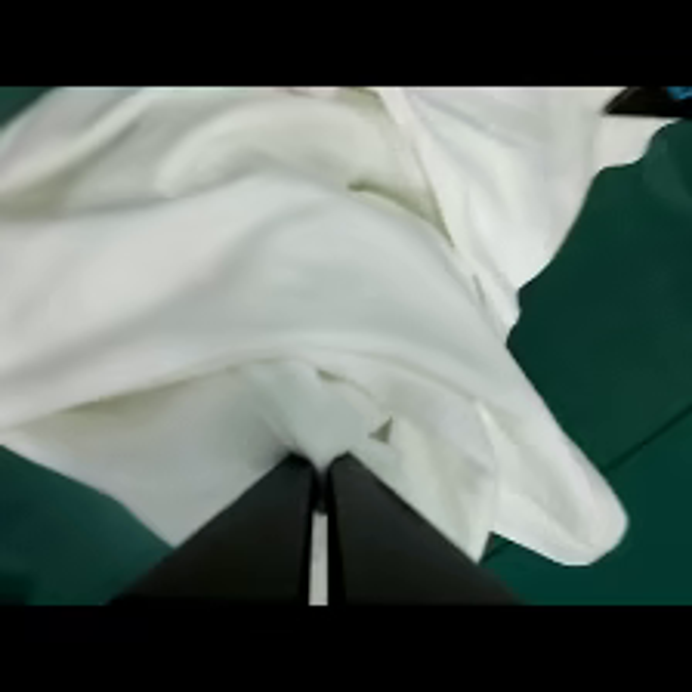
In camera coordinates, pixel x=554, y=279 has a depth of 393 mm.
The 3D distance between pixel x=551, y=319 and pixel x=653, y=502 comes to 124 mm.
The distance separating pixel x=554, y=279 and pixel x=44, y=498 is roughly 282 mm.
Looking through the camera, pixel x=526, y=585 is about 416 mm away.
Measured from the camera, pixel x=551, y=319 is 396 mm away.
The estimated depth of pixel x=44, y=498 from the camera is 359 mm.
